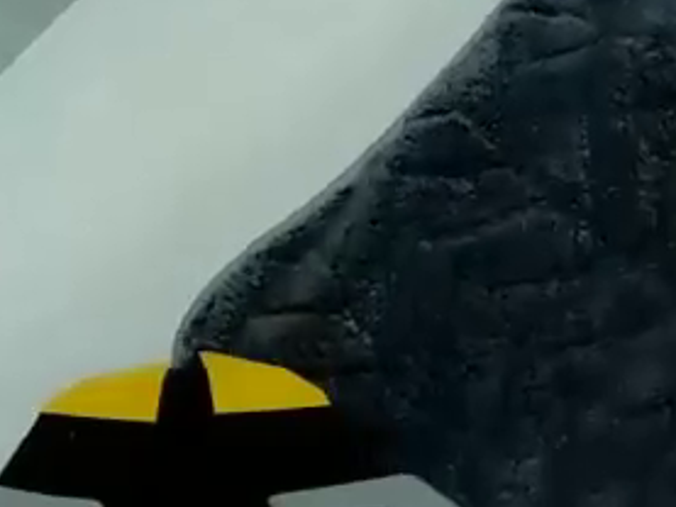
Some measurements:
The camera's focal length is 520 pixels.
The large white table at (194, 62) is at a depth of 0.25 metres.
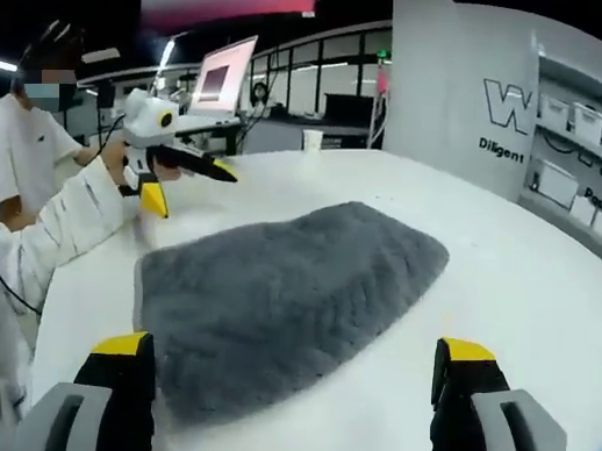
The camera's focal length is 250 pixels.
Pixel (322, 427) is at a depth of 0.12 metres.
